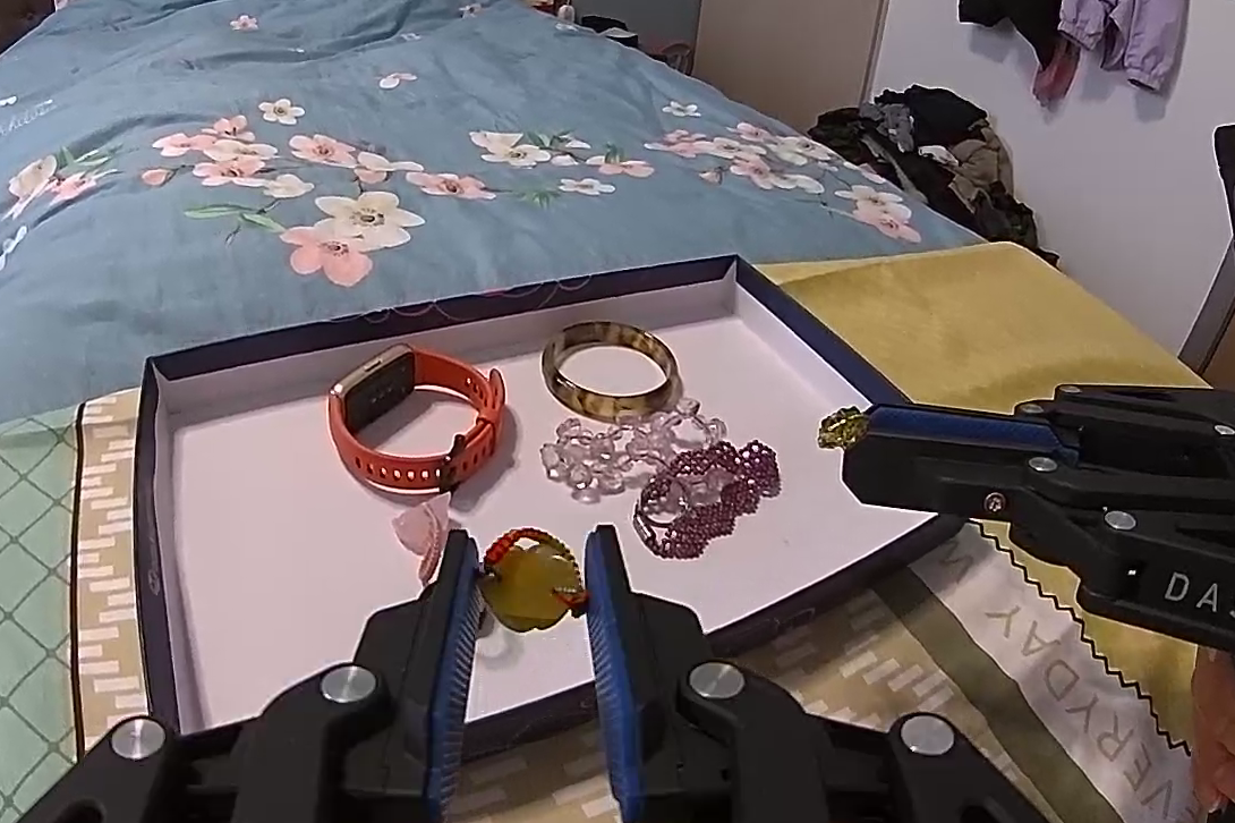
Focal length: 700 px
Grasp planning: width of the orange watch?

Approx. 6.6 centimeters

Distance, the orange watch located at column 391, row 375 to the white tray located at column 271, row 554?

Approx. 8.9 centimeters

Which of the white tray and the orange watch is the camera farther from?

The orange watch

